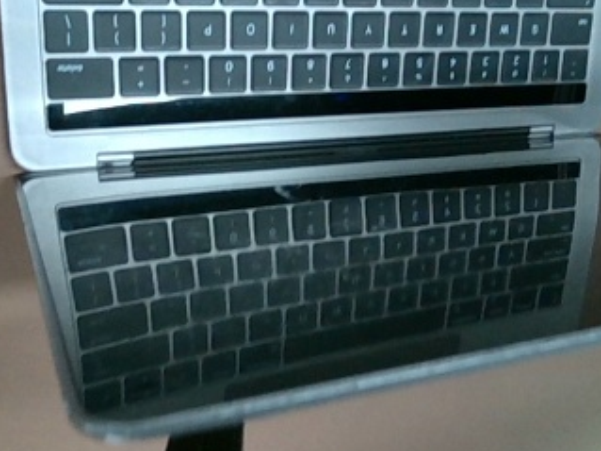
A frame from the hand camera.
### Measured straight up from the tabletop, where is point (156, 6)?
0.0 inches

